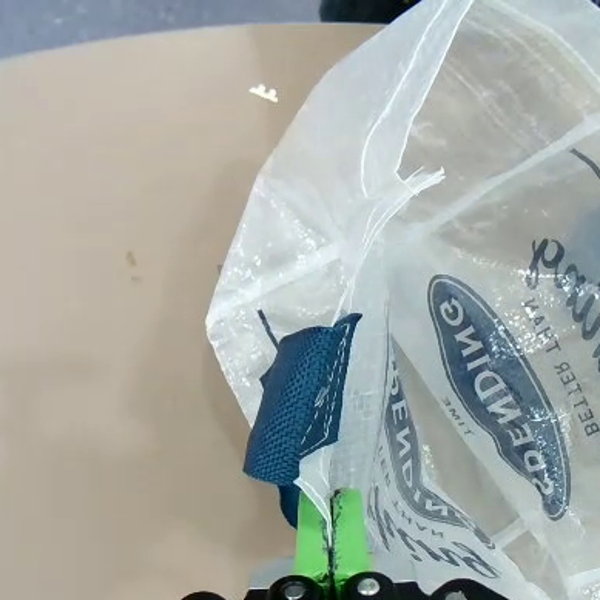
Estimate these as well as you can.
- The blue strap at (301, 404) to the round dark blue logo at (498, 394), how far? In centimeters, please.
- ~19.1 centimeters
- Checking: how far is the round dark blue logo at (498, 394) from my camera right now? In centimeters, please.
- ~30.5 centimeters
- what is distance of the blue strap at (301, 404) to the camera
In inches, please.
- ~5.4 inches
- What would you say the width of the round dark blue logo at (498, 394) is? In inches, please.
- ~1.7 inches
